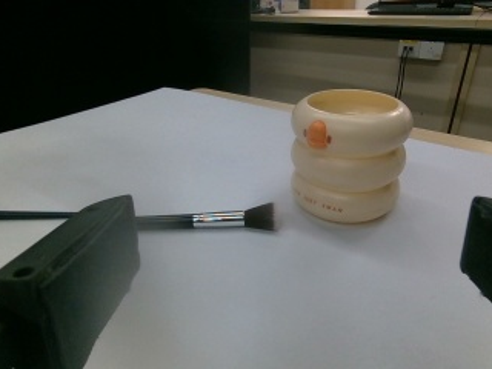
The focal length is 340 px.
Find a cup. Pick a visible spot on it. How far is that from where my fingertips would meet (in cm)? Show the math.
Where the fingertips would meet: at (295, 202), depth ≈ 11.2 cm
Cup: at (351, 154), depth ≈ 25.9 cm
Ahead = object depth - fingertip depth = 25.9 - 11.2 = 14.7 cm
Right of the fingertips ≈ 5.5 cm
Down from the fingertips ≈ -2.9 cm
Distance = √(ahead² + right² + down²) = √(14.7² + 5.5² + (-2.9)²) = 16.0 cm
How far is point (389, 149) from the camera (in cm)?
26.2
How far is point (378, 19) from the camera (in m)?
1.171
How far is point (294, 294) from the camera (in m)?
0.231
